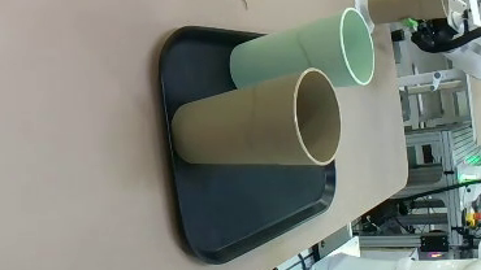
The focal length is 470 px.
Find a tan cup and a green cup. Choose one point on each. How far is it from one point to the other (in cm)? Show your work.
Tan cup: pixel (281, 120), depth ~ 38.7 cm
Green cup: pixel (333, 44), depth ~ 47.7 cm
Offset in the image plane ~ 9.6 cm
Depth offset = 47.7 - 38.7 = 9.0 cm
Distance = sqrt(offset in the image plane**2 + depth offset**2) = sqrt(9.6**2 + 9.0**2) = 13.2 cm
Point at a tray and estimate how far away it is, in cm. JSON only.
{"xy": [232, 207], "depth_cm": 54.8}
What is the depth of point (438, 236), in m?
2.388
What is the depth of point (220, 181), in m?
0.534
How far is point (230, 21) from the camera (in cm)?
58.2
